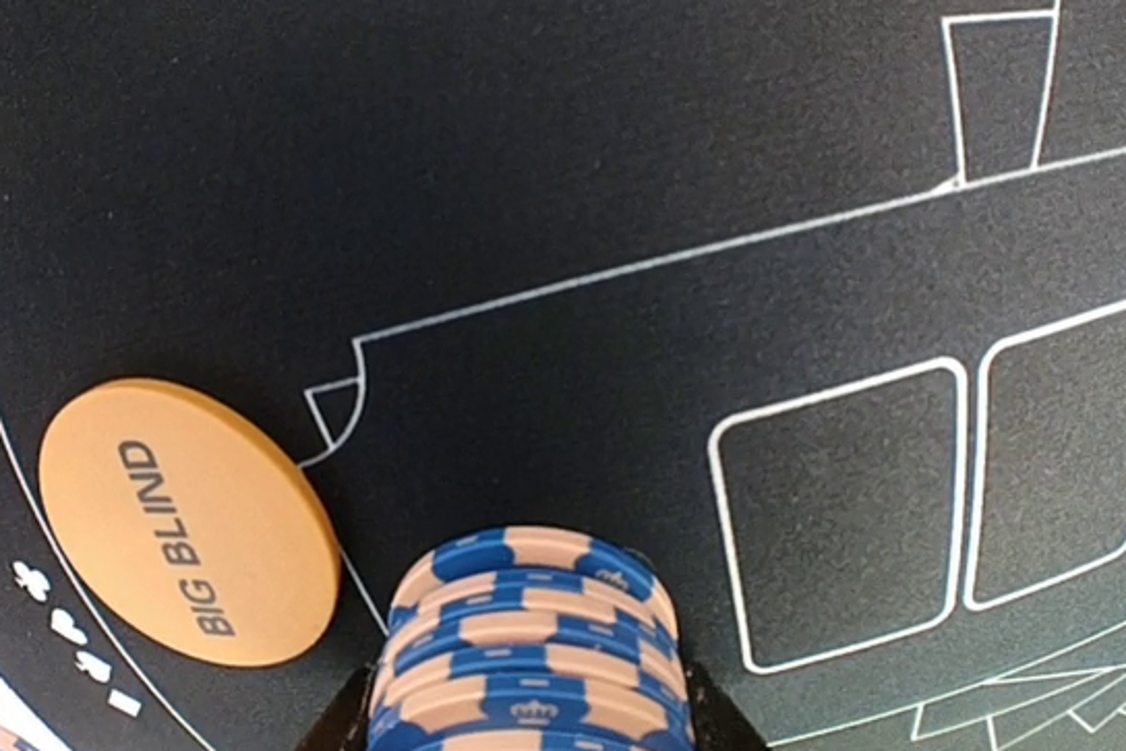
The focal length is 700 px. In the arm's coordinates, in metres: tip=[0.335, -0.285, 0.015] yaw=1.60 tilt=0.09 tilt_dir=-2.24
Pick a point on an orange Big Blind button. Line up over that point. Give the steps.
Orange Big Blind button: at (183, 514)
Where the gripper would land: (532, 683)
Offset right in the image ~ -0.046 m
Offset up in the image ~ 0.031 m
Image right, in the arm's axes = (cos(yaw), sin(yaw)) = (cos(1.60), sin(1.60)) = (-0.029, 1.000)
Image up, in the arm's axes = (-sin(yaw), cos(yaw)) = (-1.000, -0.029)
Move = offset right * image right + offset up * image up = -0.046 * (-0.029, 1.000) + 0.031 * (-1.000, -0.029) = (-0.030, -0.047) m
Goal = tip + move = (0.335, -0.285) + (-0.030, -0.047) = (0.305, -0.332) m
Length of the move = sqrt((-0.030)**2 + (-0.047)**2) = 0.056 m
Lined up before the move (within 0.02 m)? 0.056 >= 0.02, so no
